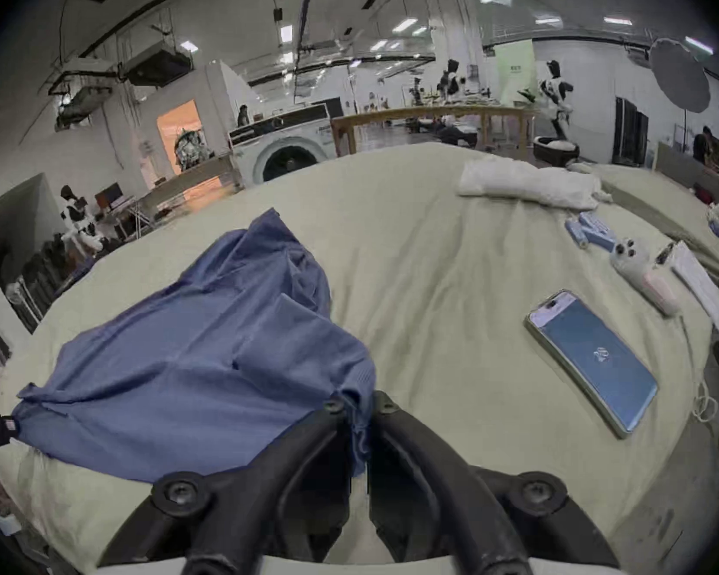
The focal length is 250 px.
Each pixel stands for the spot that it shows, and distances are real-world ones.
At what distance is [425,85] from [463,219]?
6.914 metres

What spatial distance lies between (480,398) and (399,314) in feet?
0.365

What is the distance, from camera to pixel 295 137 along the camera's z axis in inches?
48.03

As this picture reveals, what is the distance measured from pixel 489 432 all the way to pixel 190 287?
0.369 metres

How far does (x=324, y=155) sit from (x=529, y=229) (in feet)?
4.410

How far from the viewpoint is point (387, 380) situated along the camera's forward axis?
0.624 ft

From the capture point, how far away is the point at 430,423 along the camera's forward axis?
0.157 m

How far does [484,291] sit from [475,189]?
0.898 ft

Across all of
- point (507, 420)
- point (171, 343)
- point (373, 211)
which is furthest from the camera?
point (373, 211)

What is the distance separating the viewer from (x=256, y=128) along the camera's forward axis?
3.702 feet

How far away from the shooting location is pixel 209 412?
0.148 m

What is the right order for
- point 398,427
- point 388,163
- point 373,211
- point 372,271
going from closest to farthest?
1. point 398,427
2. point 372,271
3. point 373,211
4. point 388,163

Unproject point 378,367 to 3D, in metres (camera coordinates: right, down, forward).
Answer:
(0.016, 0.067, 0.200)

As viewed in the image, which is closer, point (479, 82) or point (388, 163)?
point (388, 163)

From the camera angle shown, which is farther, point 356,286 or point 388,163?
point 388,163

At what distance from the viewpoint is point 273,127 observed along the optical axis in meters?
1.151

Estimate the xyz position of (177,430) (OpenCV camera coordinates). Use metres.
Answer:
(-0.139, 0.110, 0.134)

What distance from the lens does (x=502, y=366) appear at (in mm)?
175

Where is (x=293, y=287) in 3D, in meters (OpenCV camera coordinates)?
(-0.073, 0.001, 0.267)

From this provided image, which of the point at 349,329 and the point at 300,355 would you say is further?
the point at 349,329

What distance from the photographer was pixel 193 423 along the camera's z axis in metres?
0.141

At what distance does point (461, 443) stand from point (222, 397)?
178 millimetres

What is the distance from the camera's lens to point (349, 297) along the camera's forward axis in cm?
27.3
